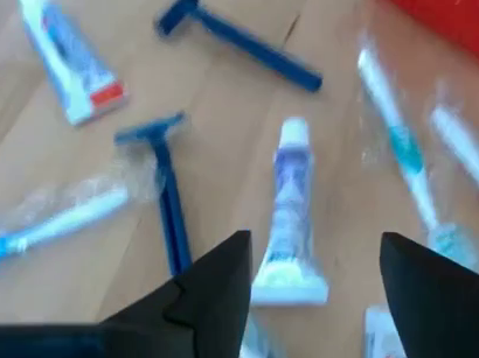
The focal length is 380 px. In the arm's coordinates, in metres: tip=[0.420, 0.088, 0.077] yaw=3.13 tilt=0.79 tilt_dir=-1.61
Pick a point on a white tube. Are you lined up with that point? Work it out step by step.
White tube: pixel (290, 283)
Where the gripper would land if lowered vertically: (303, 288)
Gap right in the image ≈ -0.006 m
Gap up in the image ≈ 0.002 m
Image right, in the arm's axes = (cos(yaw), sin(yaw)) = (cos(3.13), sin(3.13)) = (-1.000, 0.012)
Image up, in the arm's axes = (-sin(yaw), cos(yaw)) = (-0.012, -1.000)
Move = gap right × image right + gap up × image up = -0.006 × (-1.000, 0.012) + 0.002 × (-0.012, -1.000) = (0.006, -0.002) m
New position = tip + move = (0.420, 0.088) + (0.006, -0.002) = (0.426, 0.086) m
Length of the move = √(0.006² + (-0.002)²) = 0.006 m
Lined up (within 0.02 m)? 0.006 < 0.02, so yes
